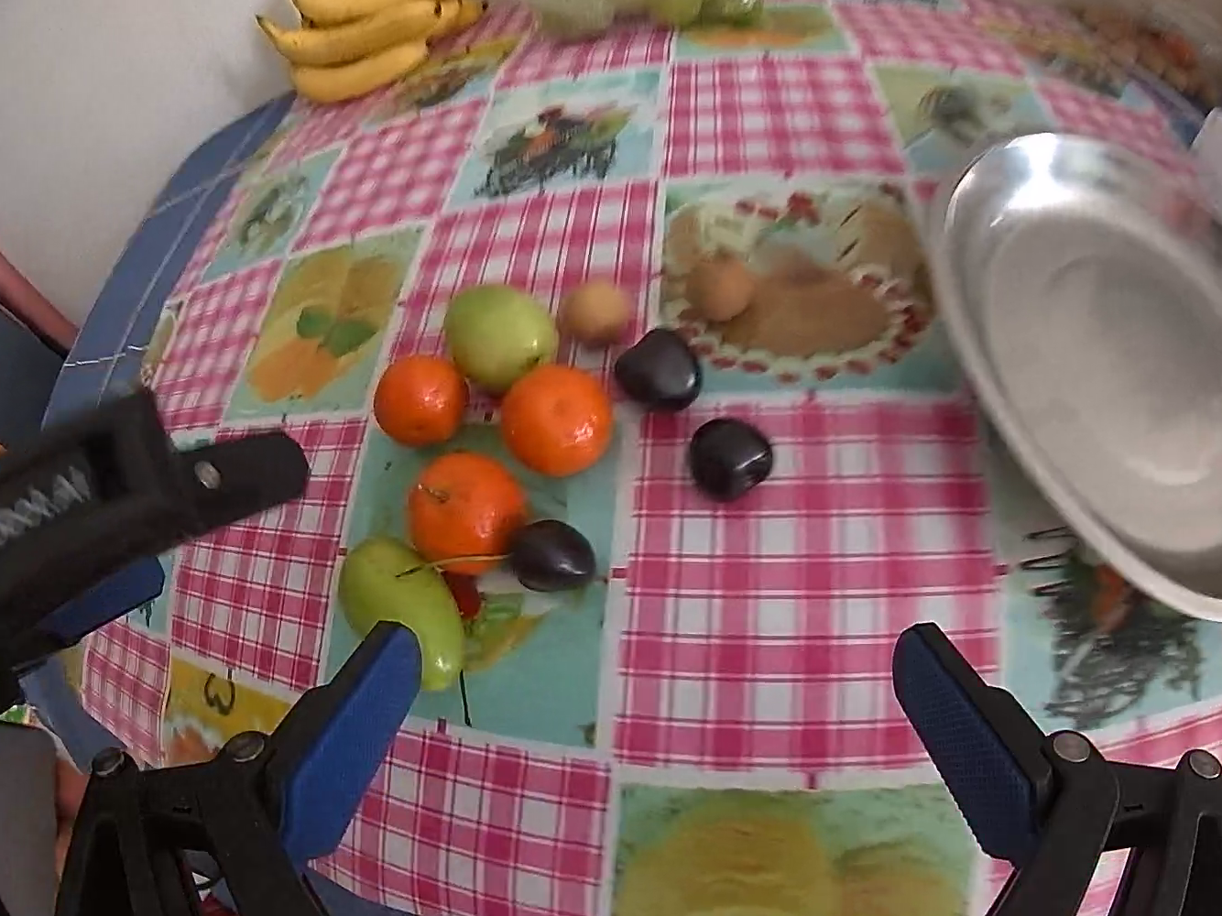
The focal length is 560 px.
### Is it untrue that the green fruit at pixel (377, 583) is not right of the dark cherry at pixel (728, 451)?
No

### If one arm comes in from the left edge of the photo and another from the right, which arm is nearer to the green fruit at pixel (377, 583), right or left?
Left

